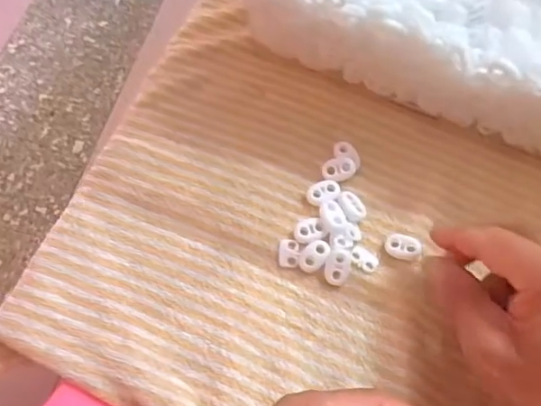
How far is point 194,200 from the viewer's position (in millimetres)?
329

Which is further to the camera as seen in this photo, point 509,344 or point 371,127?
point 371,127

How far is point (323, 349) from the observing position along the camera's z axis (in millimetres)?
298

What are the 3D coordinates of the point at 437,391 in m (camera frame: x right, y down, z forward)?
(0.095, 0.107, 0.286)

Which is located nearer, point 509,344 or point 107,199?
point 509,344

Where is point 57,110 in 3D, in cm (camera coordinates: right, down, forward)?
(-39.4, -17.1, 93.9)

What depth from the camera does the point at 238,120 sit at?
0.357 m

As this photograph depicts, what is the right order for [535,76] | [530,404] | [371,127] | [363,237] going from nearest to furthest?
[530,404]
[535,76]
[363,237]
[371,127]

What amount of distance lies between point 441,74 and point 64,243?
252 millimetres

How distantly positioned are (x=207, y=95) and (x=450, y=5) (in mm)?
170

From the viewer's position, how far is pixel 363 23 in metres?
0.291

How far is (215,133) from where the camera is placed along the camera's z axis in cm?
34.9

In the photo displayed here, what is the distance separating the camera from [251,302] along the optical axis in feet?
1.000

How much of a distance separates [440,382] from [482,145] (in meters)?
0.169

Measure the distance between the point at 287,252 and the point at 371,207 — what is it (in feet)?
0.210

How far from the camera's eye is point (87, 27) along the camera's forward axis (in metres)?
1.007

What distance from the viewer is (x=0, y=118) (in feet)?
3.043

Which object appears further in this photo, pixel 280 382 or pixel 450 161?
pixel 450 161

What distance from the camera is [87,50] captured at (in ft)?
3.248

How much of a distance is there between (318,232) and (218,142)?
0.307 feet

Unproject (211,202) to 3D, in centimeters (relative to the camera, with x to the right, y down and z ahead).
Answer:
(-3.8, 0.0, 33.0)

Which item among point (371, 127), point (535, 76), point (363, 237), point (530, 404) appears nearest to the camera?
point (530, 404)

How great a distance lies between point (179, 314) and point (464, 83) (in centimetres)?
21.8
